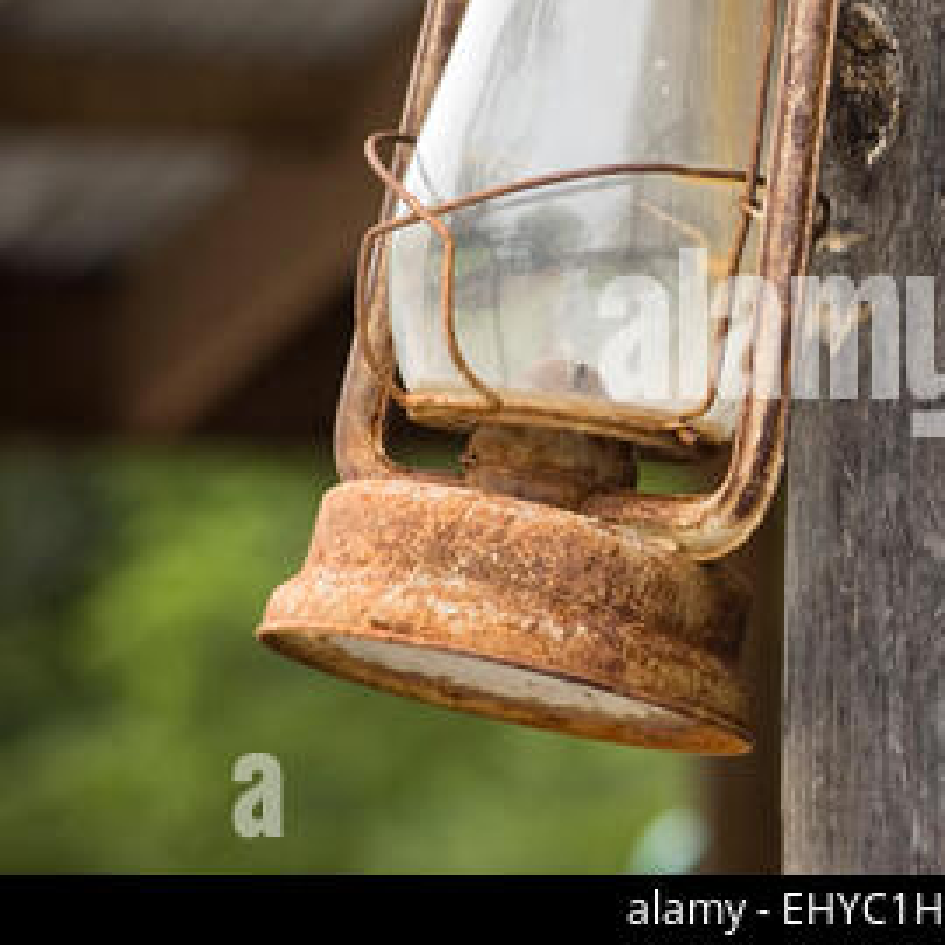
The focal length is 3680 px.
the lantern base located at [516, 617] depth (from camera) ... 85.1 cm.
